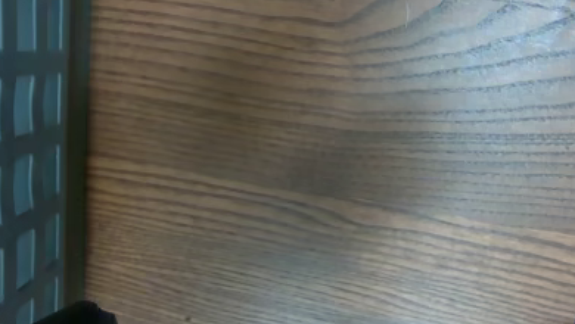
I need to know: is the spot at (285, 5) over 0.2 m from the camera?
Yes.
0.64 m: is the spot at (353, 177) farther than that from the camera?
No.
Give me the range from the camera to the spot at (391, 177).
The camera is 0.272 m from the spot at (391, 177).
Camera distance of the spot at (164, 268)?
Around 0.312 m.
Need depth of the spot at (322, 143) from the camera.
Approximately 0.276 m.
Checking: how far is the spot at (569, 284) from my camera right now?
Close to 0.265 m.
